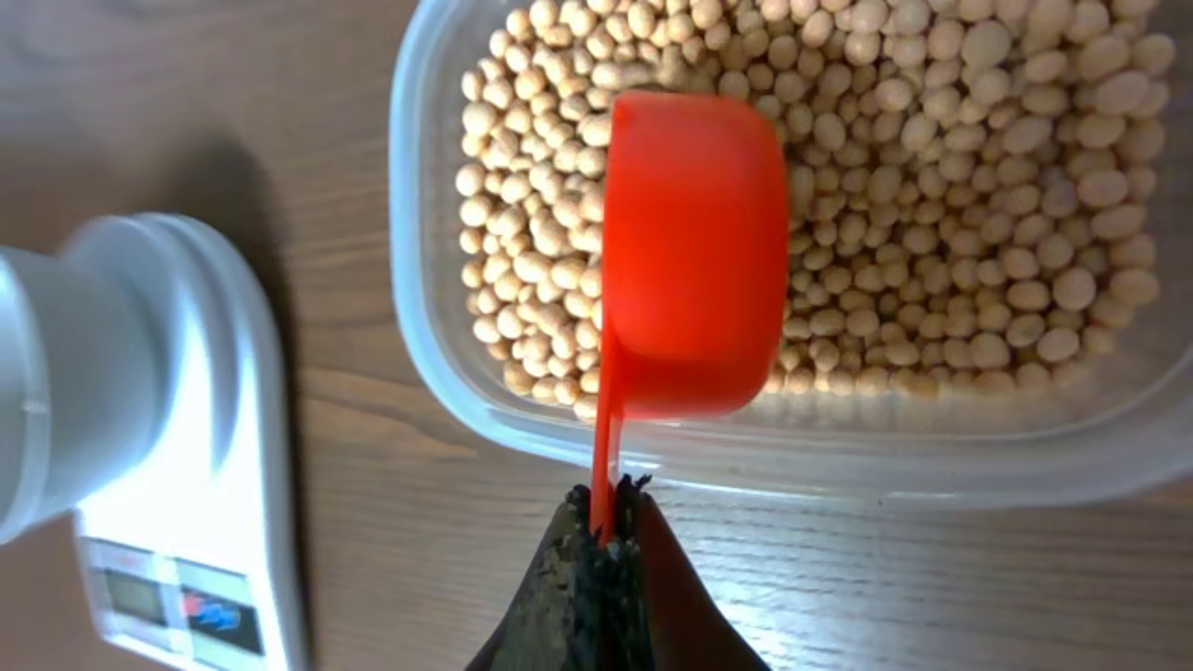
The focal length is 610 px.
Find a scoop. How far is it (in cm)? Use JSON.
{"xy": [694, 263], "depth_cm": 9.4}
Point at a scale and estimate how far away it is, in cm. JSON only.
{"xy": [183, 530], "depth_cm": 28.0}
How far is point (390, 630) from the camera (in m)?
0.255
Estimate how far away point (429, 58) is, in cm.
14.2
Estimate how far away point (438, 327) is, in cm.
14.5
